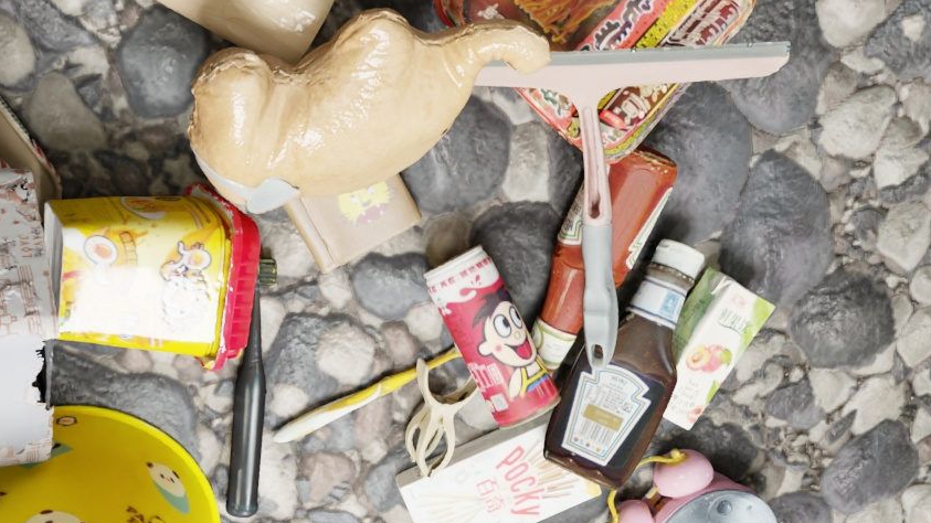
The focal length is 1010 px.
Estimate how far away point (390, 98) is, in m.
0.598
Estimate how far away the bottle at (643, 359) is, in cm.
79.2
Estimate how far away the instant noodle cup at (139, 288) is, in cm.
68.0
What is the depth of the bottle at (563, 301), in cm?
77.7
